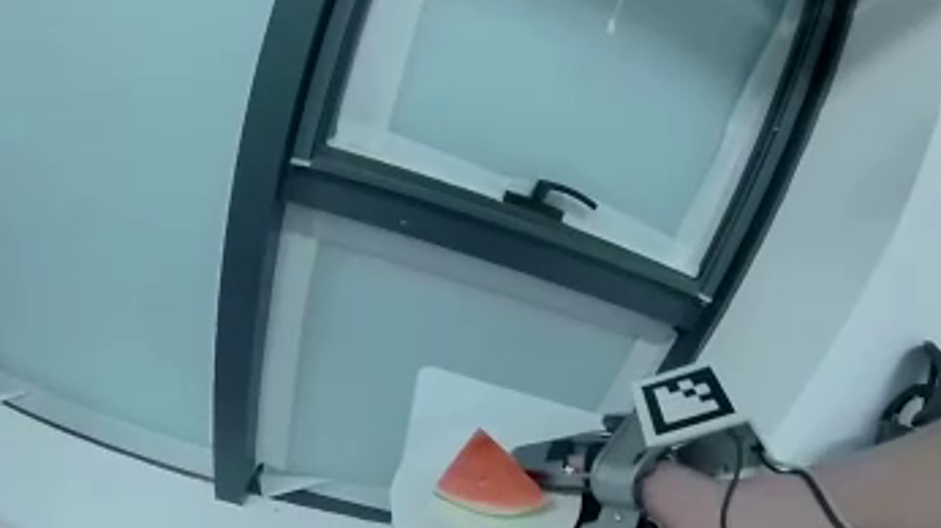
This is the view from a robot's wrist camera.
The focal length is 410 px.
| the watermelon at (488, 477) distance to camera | 29.3 cm |
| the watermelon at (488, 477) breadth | 6.2 cm |
